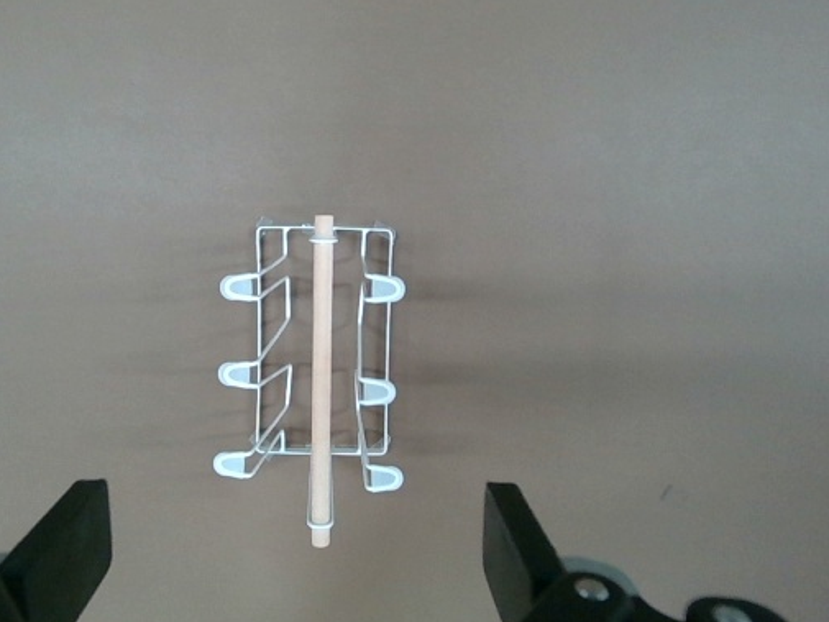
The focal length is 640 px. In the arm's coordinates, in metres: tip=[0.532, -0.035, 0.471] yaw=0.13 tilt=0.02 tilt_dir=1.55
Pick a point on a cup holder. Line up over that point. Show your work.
Cup holder: at (317, 370)
Spot straight below the gripper: (322, 338)
Error right in the picture: about -0.003 m
Error up in the picture: about -0.024 m
Picture right, in the arm's axes = (cos(yaw), sin(yaw)) = (cos(0.13), sin(0.13)) = (0.992, 0.130)
Picture up, in the arm's axes = (-sin(yaw), cos(yaw)) = (-0.130, 0.992)
Move = error right * picture right + error up * picture up = -0.003 * (0.992, 0.130) + (-0.024) * (-0.130, 0.992) = (0.000, -0.024) m
Goal = tip + move = (0.532, -0.035) + (0.000, -0.024) = (0.532, -0.059) m
Distance to move = sqrt(0.000^2 + (-0.024)^2) = 0.024 m
Lined up before moving (within 0.02 m)? 0.024 >= 0.02, so no
